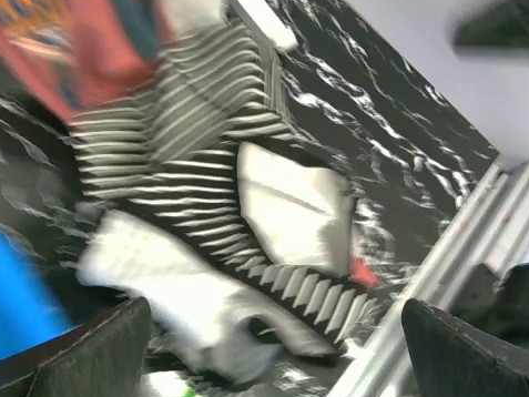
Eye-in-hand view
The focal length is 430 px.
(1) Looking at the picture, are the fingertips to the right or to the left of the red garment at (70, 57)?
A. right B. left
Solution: A
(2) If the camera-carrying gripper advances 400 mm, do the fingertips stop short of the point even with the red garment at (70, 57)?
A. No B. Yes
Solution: A
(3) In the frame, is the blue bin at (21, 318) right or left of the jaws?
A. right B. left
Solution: B
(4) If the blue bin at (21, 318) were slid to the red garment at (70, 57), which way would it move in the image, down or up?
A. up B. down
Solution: A
